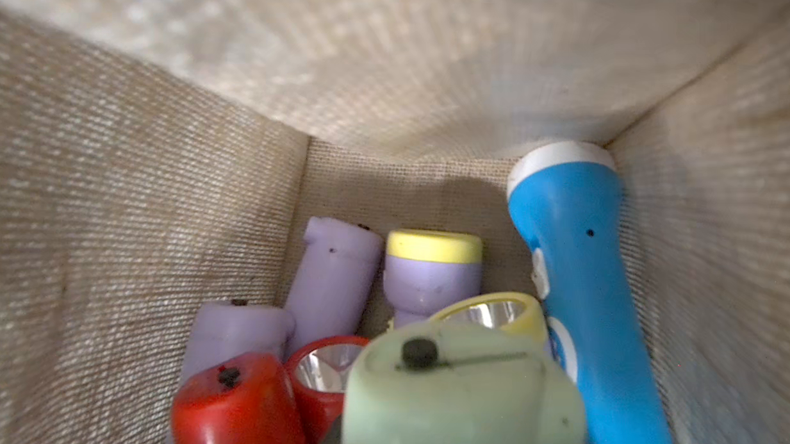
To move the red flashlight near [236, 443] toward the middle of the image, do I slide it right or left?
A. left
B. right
B. right
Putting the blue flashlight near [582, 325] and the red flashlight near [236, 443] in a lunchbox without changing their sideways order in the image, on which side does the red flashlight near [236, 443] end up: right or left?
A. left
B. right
A. left
